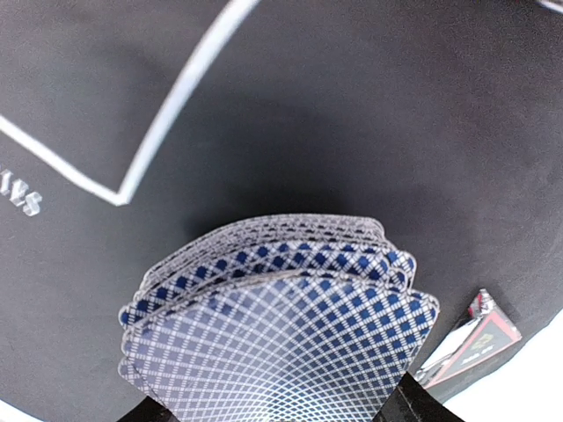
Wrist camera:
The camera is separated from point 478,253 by 3.6 inches.
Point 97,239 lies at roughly 2.8 inches from the camera.
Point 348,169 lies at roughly 2.7 inches from the camera.
